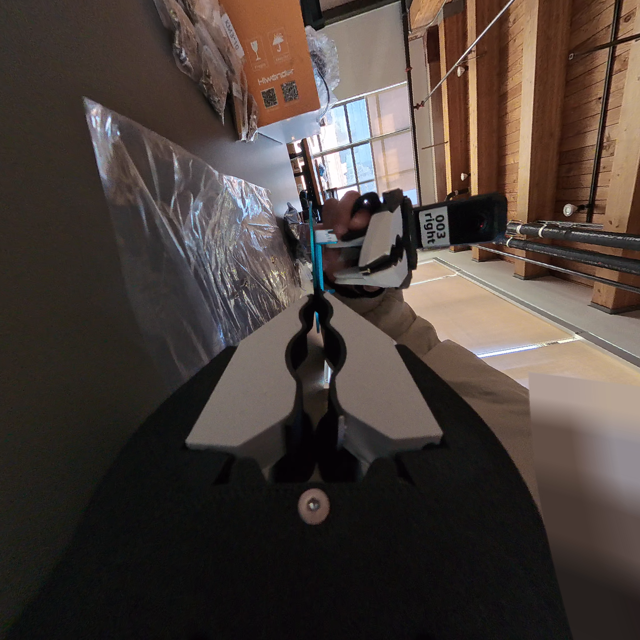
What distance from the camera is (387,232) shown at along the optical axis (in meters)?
0.196

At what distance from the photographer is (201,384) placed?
0.262ft

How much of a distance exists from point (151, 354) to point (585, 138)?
4.218 meters

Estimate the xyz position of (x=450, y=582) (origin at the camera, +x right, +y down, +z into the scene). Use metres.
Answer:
(0.020, 0.040, 0.041)

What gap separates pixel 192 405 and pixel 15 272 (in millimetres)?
53

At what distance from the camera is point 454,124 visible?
4.746 metres

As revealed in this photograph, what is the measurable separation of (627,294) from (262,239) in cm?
357.4

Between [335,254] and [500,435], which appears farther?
[500,435]

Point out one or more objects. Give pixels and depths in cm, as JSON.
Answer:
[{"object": "orange cardboard box", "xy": [273, 59], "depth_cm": 29.0}]

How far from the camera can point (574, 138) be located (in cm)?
283.9

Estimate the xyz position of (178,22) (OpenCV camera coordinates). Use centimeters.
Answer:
(-8.8, -18.4, 16.7)

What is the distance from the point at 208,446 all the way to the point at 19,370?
0.047m

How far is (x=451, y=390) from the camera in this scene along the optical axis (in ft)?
0.258

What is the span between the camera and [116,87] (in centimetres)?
11.2

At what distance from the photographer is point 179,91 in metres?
0.168

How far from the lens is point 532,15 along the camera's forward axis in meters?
2.705

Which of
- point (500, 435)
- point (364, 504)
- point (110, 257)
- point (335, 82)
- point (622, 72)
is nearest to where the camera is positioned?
point (364, 504)

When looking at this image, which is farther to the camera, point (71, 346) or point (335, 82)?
point (335, 82)
